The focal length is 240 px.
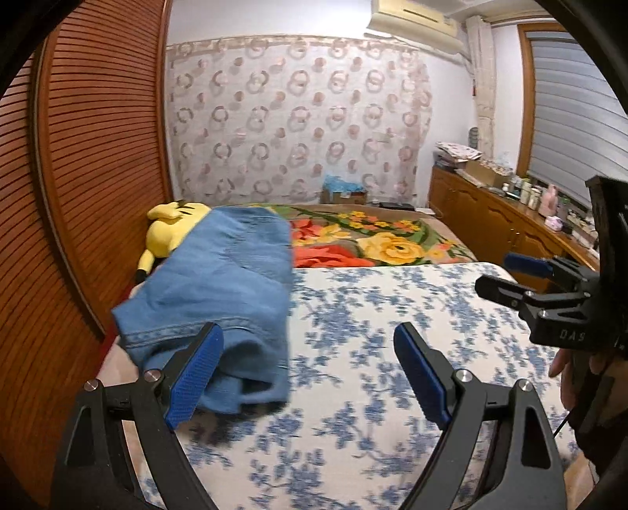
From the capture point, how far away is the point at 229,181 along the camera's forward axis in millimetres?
1896

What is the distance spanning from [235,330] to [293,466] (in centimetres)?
14.0

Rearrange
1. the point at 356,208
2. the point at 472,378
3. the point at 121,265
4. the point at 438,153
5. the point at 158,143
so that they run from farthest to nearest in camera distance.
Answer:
the point at 438,153 > the point at 356,208 > the point at 158,143 > the point at 121,265 > the point at 472,378

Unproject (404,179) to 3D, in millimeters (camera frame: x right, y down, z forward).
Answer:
(884, -781, 2004)

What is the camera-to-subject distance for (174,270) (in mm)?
251

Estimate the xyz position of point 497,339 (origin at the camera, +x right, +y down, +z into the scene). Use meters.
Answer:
(0.297, 0.118, 0.284)

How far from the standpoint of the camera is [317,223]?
1238 mm

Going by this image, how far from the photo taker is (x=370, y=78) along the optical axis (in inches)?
59.52

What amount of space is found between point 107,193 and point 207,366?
81.5cm

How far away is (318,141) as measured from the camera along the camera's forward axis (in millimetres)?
1802

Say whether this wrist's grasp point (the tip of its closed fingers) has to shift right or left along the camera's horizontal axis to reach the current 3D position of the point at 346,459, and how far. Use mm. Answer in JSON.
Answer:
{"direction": "right", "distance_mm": 37}

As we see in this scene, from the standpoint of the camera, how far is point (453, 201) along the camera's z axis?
1768 mm

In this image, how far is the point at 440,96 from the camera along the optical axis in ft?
5.189

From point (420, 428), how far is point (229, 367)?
20.3 centimetres

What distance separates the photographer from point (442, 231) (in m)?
1.263

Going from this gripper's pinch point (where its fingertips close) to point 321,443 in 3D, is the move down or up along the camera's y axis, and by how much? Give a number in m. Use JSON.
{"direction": "down", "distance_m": 0.136}

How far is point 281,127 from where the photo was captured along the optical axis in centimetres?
170.8

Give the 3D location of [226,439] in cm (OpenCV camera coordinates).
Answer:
(-7.9, 17.0, 18.3)

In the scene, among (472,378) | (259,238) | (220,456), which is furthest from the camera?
(259,238)

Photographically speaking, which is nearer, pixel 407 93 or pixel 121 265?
pixel 121 265

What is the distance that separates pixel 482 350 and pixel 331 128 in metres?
1.923

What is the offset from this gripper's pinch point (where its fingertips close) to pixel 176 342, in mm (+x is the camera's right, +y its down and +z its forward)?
(-106, 28, 40)

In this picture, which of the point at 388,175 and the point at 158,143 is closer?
the point at 158,143

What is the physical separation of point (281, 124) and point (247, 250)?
5.803 ft

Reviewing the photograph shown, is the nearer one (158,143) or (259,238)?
(259,238)

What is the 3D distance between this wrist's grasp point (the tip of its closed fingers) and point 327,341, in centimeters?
18.0

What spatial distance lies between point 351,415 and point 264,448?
0.309 ft
